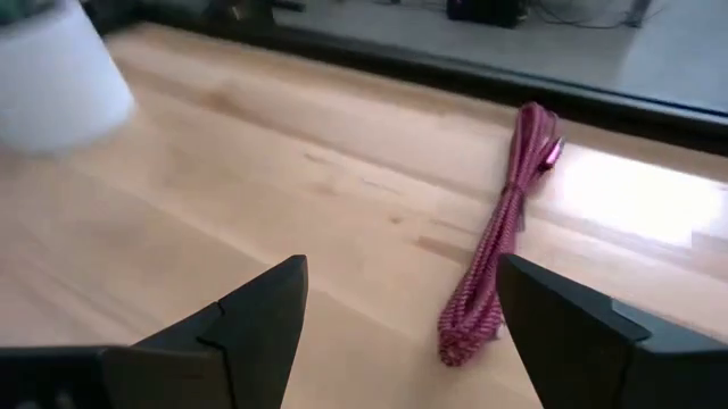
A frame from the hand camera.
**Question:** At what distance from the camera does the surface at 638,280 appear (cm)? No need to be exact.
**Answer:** 16 cm

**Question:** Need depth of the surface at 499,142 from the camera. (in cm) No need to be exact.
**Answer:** 24 cm

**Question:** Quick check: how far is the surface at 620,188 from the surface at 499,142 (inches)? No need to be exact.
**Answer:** 3 in

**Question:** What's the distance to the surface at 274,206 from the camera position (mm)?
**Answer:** 205 mm

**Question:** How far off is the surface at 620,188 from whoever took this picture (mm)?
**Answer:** 204 mm

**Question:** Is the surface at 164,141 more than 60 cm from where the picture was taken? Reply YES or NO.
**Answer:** NO

